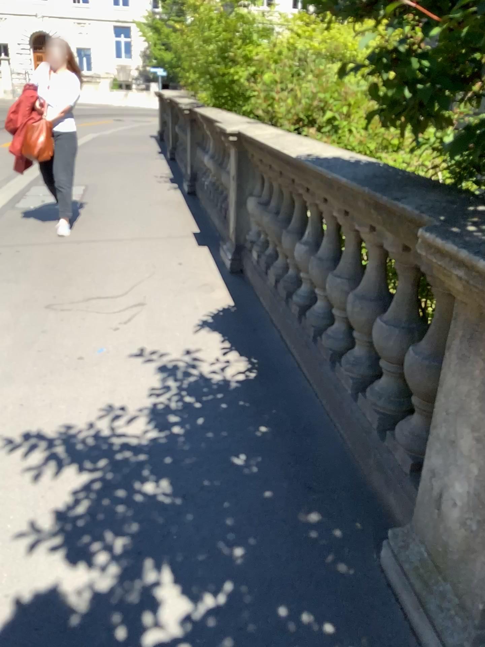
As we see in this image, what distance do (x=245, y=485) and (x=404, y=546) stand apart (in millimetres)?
638

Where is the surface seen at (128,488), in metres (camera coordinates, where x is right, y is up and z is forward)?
(-0.42, -0.61, 1.94)

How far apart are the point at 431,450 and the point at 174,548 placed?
870 millimetres

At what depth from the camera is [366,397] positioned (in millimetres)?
2076

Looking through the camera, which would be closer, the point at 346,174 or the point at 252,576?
the point at 252,576

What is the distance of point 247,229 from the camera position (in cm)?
395

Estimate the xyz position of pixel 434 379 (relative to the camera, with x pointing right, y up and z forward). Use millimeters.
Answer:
(585, -176, 1620)

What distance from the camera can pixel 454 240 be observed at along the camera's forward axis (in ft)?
3.80

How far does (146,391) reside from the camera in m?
2.54

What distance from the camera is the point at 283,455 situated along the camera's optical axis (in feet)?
7.00

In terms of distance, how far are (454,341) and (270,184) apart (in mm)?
2258

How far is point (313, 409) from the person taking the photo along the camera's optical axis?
2.43 m

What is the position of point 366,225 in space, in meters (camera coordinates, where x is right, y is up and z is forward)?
(0.45, 0.35, 1.94)

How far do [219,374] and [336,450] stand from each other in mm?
778

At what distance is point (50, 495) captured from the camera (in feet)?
6.24

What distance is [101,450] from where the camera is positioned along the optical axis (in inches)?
84.1

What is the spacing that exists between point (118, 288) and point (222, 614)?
2.62m

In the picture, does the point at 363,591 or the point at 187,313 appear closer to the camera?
the point at 363,591

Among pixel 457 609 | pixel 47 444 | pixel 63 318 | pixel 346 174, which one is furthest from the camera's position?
pixel 63 318

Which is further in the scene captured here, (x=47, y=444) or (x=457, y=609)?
(x=47, y=444)

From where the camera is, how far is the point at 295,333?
283 cm

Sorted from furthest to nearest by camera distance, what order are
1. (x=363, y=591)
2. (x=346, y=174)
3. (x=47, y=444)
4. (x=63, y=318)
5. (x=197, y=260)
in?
(x=197, y=260)
(x=63, y=318)
(x=47, y=444)
(x=346, y=174)
(x=363, y=591)

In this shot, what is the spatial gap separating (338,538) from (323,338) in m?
1.03
